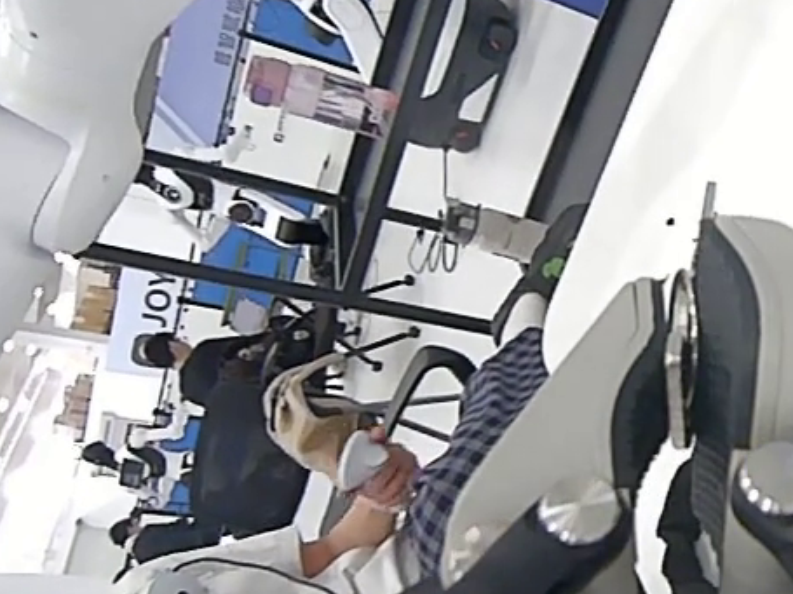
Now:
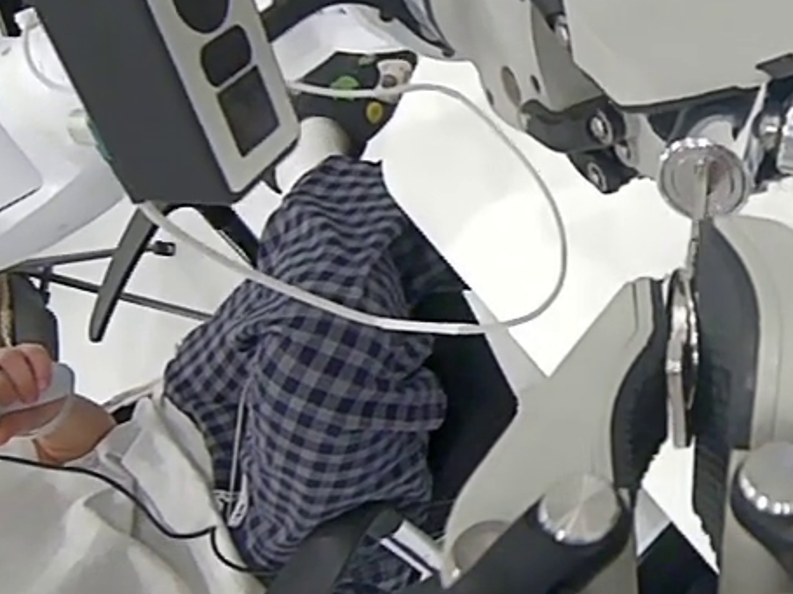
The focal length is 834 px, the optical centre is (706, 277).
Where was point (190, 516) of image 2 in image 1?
out of view
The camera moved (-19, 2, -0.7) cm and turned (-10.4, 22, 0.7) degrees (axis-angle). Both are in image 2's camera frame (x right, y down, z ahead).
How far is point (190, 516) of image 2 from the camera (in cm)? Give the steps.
Match in image 1: out of view, so can't triangulate
Depth by eye ~ 79.8 cm
